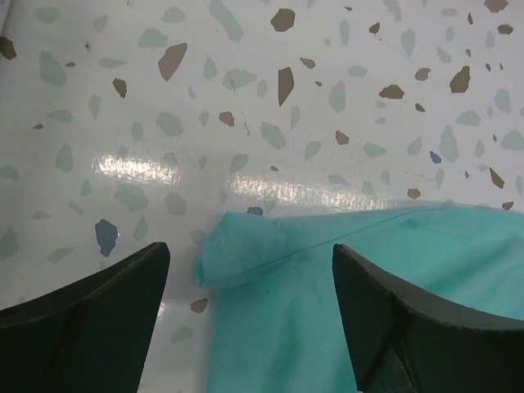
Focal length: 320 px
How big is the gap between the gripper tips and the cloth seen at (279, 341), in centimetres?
8.8 cm
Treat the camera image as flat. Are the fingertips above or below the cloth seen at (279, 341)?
above
